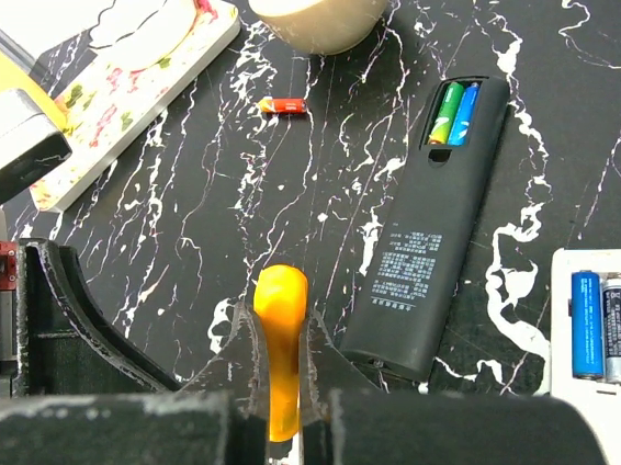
the depth move for the red battery to reach the black remote, relative to the camera, is closer
In the image, the red battery is, relative to the black remote, on the left.
Sliding the red battery over to the black remote would move it in the image in this vertical direction: down.
